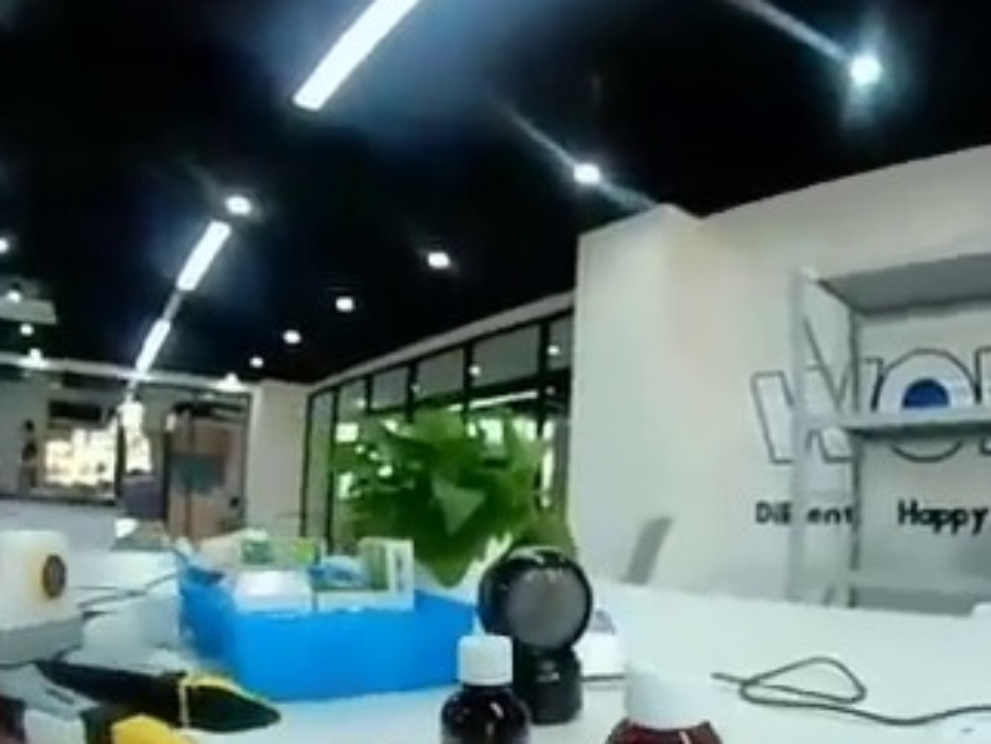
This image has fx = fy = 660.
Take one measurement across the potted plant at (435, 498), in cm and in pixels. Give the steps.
Physical span ≈ 28.4 cm
Edge pixels: (349, 529), (538, 462)
Apparent span = √((538 - 349)² + (529 - 462)²) = 201 px
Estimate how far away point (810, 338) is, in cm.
237.3
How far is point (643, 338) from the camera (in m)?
3.41
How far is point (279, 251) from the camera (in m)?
4.21
